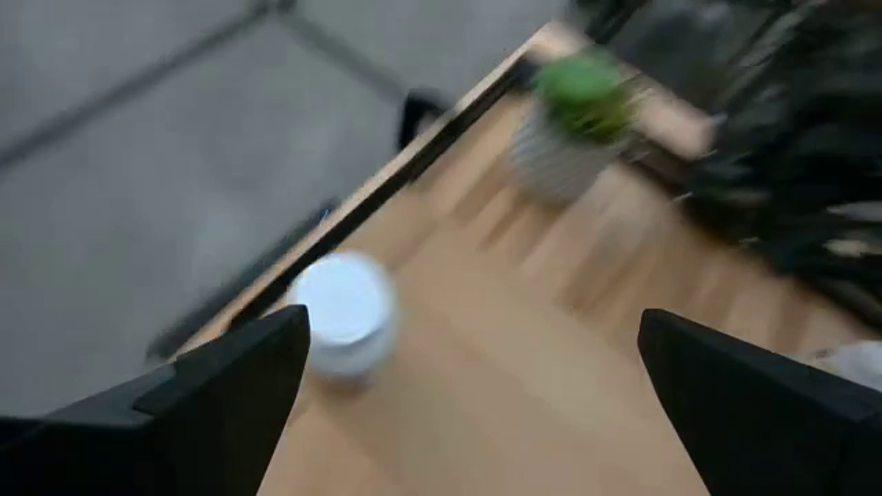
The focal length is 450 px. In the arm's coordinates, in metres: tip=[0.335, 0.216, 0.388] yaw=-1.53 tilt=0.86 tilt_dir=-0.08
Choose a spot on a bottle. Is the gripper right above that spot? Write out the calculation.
Bottle: at (345, 316)
Going straight down, the gripper lands at: (410, 441)
Gap right in the picture ~ -0.045 m
Gap up in the picture ~ 0.046 m
Picture right, in the arm's axes = (cos(yaw), sin(yaw)) = (cos(-1.53), sin(-1.53)) = (0.041, -0.999)
Picture up, in the arm's axes = (-sin(yaw), cos(yaw)) = (0.999, 0.041)
Move = gap right * picture right + gap up * picture up = -0.045 * (0.041, -0.999) + 0.046 * (0.999, 0.041) = (0.044, 0.047) m
New position = tip + move = (0.335, 0.216) + (0.044, 0.047) = (0.379, 0.263) m
Distance to move = sqrt(0.044**2 + 0.047**2) = 0.064 m
Lined up (within 0.02 m)? 0.064 >= 0.02, so no
